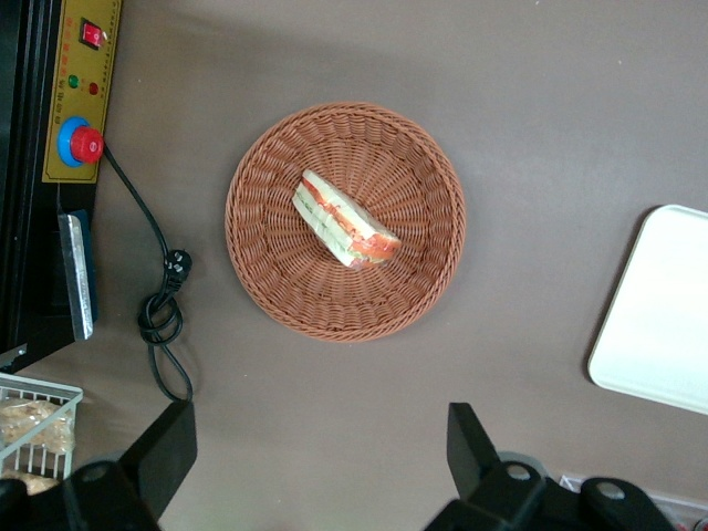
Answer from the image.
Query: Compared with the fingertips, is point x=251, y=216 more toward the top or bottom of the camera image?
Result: top
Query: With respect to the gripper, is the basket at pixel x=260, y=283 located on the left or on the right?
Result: left
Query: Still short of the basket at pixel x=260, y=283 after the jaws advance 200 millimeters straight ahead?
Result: yep
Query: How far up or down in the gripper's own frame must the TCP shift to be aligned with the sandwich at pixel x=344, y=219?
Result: up 5.7 centimeters
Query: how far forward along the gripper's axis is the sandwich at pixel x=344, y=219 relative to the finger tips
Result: 31.7 centimeters
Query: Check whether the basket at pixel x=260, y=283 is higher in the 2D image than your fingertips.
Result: yep
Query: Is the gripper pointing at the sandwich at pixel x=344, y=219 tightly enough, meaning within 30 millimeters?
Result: nope
